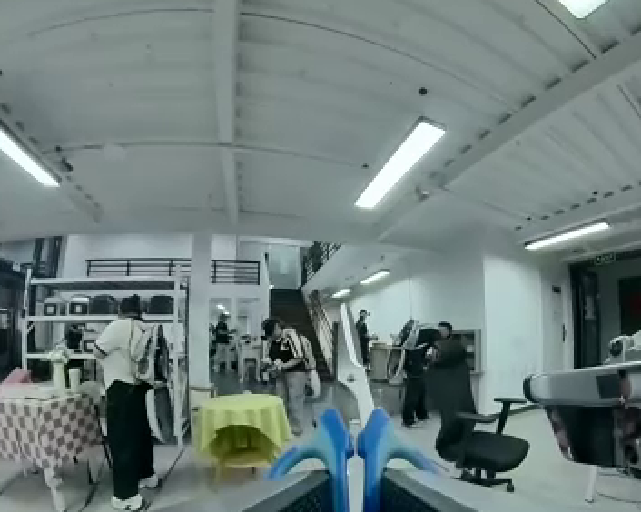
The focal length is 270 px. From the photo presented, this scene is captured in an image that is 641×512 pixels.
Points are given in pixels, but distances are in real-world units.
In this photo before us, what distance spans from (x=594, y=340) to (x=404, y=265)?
4.220 m

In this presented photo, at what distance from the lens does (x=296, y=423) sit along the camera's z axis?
2874 mm

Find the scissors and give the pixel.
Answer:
[342,462]

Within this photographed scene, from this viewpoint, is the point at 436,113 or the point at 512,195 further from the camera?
the point at 512,195

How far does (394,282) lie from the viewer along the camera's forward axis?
5.224 metres

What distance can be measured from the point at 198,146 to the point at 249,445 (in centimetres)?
252.8

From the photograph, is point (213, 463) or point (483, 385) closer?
point (213, 463)

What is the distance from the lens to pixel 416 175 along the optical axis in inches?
113.79

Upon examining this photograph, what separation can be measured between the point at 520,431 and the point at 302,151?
3.989 meters

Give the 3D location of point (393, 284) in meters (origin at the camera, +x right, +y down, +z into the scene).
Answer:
(1.415, 0.519, 5.249)

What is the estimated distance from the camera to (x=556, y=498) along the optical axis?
955 millimetres

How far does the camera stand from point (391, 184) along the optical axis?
2.349 meters

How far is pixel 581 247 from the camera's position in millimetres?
3446

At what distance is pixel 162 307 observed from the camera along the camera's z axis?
9.690 feet

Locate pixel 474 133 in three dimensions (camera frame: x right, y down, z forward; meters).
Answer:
(1.270, -1.128, 2.168)

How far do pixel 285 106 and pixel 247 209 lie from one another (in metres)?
1.901

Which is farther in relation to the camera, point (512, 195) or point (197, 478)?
point (512, 195)

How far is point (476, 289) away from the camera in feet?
11.843
